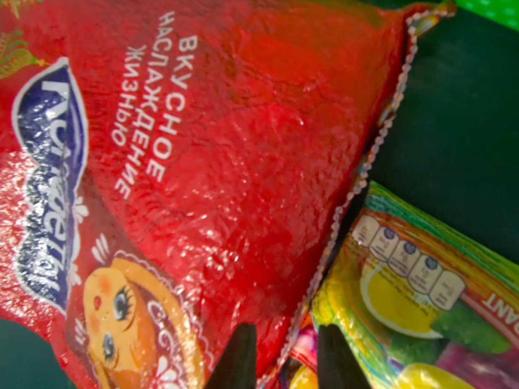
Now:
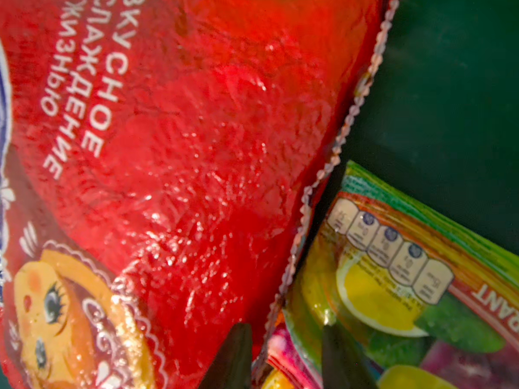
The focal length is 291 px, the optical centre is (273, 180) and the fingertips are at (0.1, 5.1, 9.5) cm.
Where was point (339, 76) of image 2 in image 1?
[366, 111]
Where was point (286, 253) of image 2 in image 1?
[316, 263]
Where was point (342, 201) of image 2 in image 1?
[365, 218]
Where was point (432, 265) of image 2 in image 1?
[446, 276]
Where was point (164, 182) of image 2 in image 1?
[217, 204]
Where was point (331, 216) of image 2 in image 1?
[355, 231]
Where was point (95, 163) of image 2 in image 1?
[158, 187]
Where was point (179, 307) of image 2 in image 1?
[227, 314]
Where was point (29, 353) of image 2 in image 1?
[96, 345]
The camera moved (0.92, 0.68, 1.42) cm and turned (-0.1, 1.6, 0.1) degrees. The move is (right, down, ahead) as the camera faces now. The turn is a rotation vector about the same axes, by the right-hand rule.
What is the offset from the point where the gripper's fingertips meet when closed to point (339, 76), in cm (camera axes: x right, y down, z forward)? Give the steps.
In image 1: (366, 111)
Lens distortion: small
Without the rotation = (366, 111) rotated by (0.1, -1.6, -0.1) degrees = (357, 111)
Shift in y = 111 - 76 = 35 px
Pixels from centre = 111 - 180 = -69 px
Depth = (focal length · move down - pixels from centre · move ahead) / shift = (291 · 0.68 - (-69) · 1.42) / 35 = (197.88 - (-97.98)) / 35 = 295.86 / 35 = 8.5 cm
Right of the camera ≈ 1.9 cm
Down from the camera ≈ -2.8 cm
Offset = (right, down, depth) - fingertips = (1.9, -2.8, 8.5) - (0.1, 5.1, 9.5) = (1.8, -7.9, -1.0) cm
Between the fingers? no
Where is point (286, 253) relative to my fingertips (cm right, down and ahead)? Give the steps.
In image 1: (316, 263)
Lens distortion: small
Without the rotation = (316, 263) rotated by (0.1, -1.6, -0.1) degrees = (308, 262)
Shift in x = 308 - 286 = 22 px
Pixels from centre = 308 - 273 = 35 px
Depth = (focal length · move right - pixels from centre · move ahead) / shift = (291 · 0.92 - 35 · 1.42) / 22 = (267.72 - 49.7) / 22 = 218.02 / 22 = 9.9 cm
Right of the camera ≈ 0.5 cm
Down from the camera ≈ 2.3 cm
Offset = (right, down, depth) - fingertips = (0.5, 2.3, 9.9) - (0.1, 5.1, 9.5) = (0.4, -2.8, 0.4) cm
Between the fingers? no
